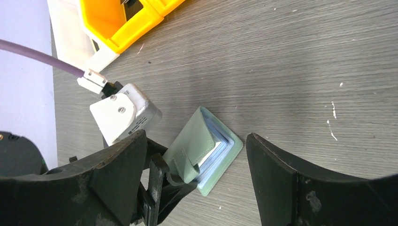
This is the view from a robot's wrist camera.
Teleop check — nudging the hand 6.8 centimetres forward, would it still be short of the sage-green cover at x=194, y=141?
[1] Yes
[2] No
2
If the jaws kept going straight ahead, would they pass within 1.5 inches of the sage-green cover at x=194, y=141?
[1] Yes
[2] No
2
